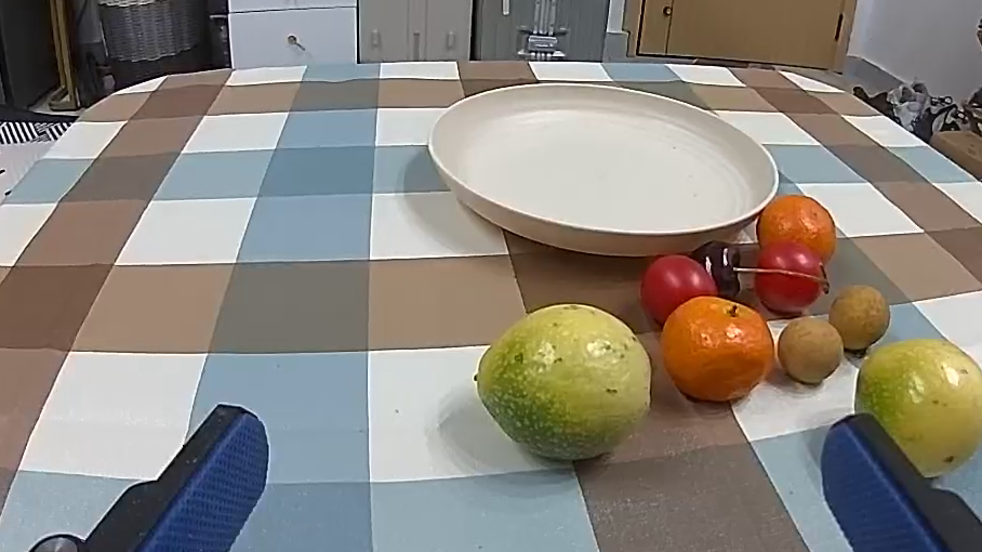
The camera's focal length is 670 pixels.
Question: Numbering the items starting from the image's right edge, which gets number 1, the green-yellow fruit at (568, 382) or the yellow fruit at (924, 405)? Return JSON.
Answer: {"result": "the yellow fruit"}

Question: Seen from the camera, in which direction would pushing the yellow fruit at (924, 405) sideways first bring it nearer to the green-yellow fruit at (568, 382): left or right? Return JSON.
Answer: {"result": "left"}

